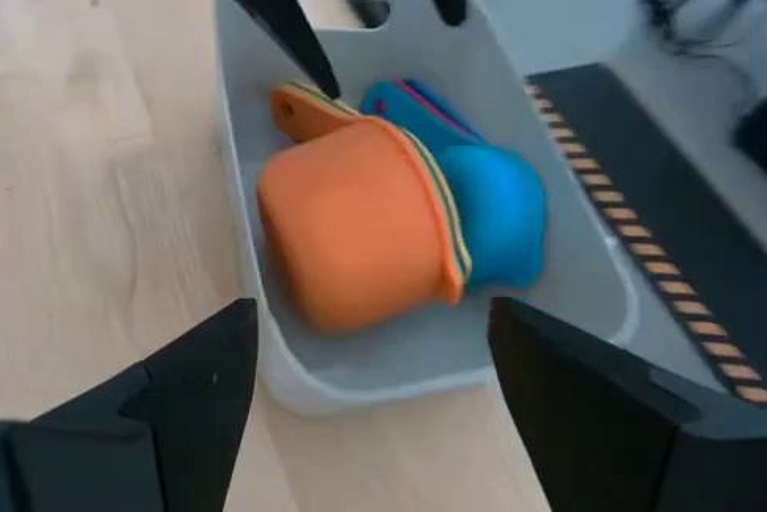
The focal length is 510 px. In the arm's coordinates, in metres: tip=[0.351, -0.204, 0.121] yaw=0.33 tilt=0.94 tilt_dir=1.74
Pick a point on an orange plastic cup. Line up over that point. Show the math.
Orange plastic cup: at (368, 252)
Where the gripper would land: (312, 391)
Gap right in the picture ≈ 0.022 m
Gap up in the picture ≈ 0.054 m
Picture right, in the arm's axes = (cos(yaw), sin(yaw)) = (cos(0.33), sin(0.33)) = (0.946, 0.324)
Picture up, in the arm's axes = (-sin(yaw), cos(yaw)) = (-0.324, 0.946)
Move = gap right × picture right + gap up × picture up = 0.022 × (0.946, 0.324) + 0.054 × (-0.324, 0.946) = (0.003, 0.058) m
New position = tip + move = (0.351, -0.204) + (0.003, 0.058) = (0.354, -0.146) m
Distance to move = √(0.003² + 0.058²) = 0.058 m
Lined up to begin with (within 0.02 m)? 0.058 ≥ 0.02, so no
